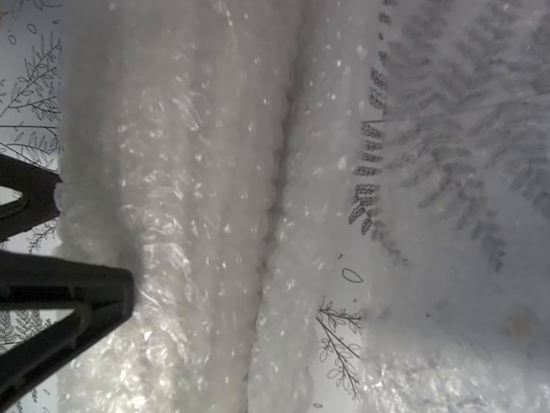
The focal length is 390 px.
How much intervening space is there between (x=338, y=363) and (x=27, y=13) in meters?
0.225

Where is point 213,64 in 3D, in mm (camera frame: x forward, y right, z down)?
(115, -17, -36)

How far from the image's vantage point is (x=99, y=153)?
4.48 inches

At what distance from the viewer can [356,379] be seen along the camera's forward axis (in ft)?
0.480

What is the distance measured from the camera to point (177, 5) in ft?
0.367

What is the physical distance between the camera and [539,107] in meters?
0.128

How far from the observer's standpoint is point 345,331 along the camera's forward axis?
149 millimetres

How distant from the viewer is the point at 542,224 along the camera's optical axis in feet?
0.413

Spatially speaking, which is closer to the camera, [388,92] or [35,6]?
[388,92]

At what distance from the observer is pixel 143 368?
111 mm

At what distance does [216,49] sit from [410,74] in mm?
70

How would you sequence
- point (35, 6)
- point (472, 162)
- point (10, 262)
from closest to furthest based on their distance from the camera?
1. point (10, 262)
2. point (472, 162)
3. point (35, 6)

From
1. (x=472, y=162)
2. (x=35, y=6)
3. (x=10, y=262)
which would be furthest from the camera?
(x=35, y=6)

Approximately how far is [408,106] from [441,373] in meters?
0.091

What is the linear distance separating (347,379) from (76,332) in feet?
0.335

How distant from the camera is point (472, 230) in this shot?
13.3cm

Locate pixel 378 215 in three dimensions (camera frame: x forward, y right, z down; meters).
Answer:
(0.145, 0.039, 0.004)

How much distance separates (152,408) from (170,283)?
1.44 inches

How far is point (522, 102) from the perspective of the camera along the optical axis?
0.426 feet

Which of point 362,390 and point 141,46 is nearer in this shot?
point 141,46

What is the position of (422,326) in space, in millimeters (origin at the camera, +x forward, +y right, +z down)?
(138, 55, 42)

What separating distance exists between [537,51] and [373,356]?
0.110 metres
